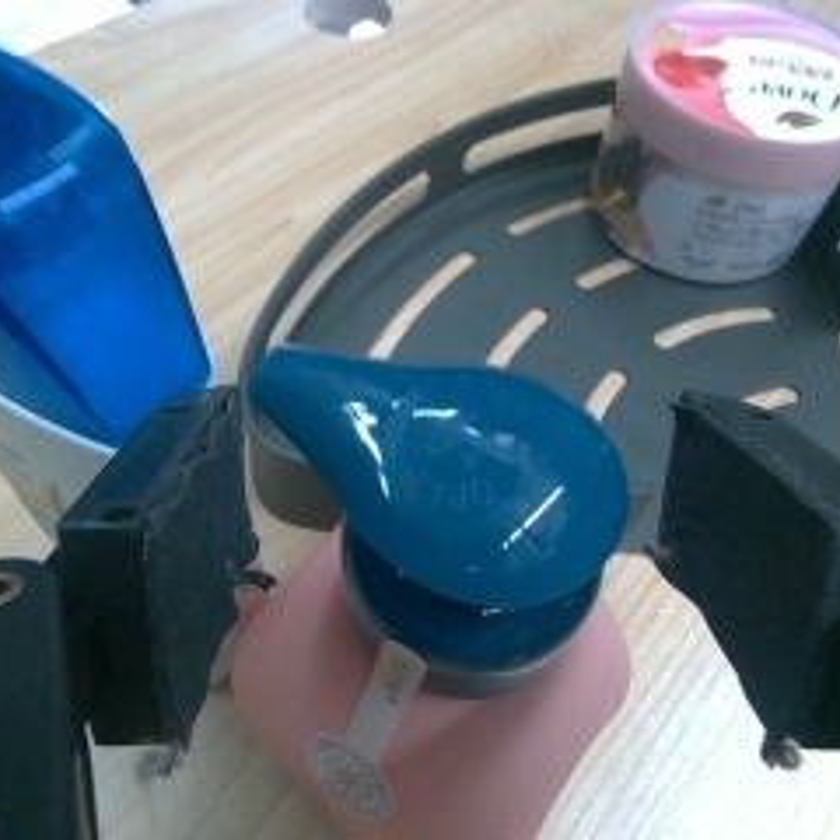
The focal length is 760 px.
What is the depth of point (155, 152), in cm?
35.0
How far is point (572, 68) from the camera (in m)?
0.41
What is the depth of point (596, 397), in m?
0.28
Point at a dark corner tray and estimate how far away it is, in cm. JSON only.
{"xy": [428, 232], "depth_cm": 32.3}
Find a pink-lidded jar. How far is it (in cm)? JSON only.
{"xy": [750, 92], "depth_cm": 27.1}
